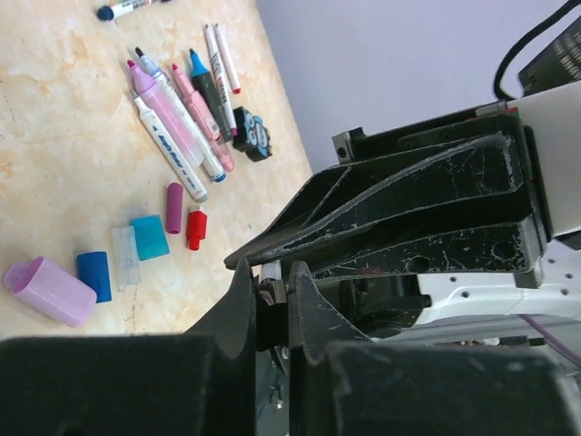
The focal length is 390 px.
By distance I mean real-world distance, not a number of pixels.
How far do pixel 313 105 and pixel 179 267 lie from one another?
48.8cm

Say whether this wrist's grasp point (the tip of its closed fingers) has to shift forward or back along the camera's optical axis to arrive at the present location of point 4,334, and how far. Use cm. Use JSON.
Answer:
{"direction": "forward", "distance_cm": 3.9}

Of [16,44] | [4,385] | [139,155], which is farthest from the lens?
[139,155]

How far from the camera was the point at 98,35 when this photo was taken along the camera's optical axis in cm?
29.3

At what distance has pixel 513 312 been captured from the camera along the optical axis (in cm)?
42.4

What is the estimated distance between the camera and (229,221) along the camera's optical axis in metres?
0.406

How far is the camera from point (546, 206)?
0.161m

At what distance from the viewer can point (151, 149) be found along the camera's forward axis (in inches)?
12.61

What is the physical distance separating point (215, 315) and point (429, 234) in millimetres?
105

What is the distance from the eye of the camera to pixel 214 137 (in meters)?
0.394

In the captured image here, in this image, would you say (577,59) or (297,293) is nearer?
(297,293)

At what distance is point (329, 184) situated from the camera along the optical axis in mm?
199

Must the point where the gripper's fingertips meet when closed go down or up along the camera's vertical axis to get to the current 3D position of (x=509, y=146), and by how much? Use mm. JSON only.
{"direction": "up", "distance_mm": 45}

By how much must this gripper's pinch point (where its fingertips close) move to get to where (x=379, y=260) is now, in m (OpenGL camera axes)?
(0.042, 0.001, -0.018)

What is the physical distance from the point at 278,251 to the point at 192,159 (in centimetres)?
21.1

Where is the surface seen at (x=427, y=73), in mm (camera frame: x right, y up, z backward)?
(225, 239, -652)

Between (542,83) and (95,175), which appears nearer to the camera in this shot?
(542,83)

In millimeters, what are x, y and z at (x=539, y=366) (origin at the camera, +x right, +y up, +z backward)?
(21, -13, -34)

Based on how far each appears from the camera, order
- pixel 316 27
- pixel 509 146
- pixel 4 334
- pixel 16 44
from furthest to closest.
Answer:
pixel 316 27 → pixel 16 44 → pixel 4 334 → pixel 509 146

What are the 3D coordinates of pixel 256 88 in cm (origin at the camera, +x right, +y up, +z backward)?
(-4.9, 18.3, -55.4)

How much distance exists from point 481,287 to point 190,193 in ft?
1.034

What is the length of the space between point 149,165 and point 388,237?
0.218 metres

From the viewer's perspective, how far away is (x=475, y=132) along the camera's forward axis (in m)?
0.158

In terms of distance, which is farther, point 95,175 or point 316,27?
point 316,27

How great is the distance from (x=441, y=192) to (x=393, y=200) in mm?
19

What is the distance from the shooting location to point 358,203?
0.538 feet

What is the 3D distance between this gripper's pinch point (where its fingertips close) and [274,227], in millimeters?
46
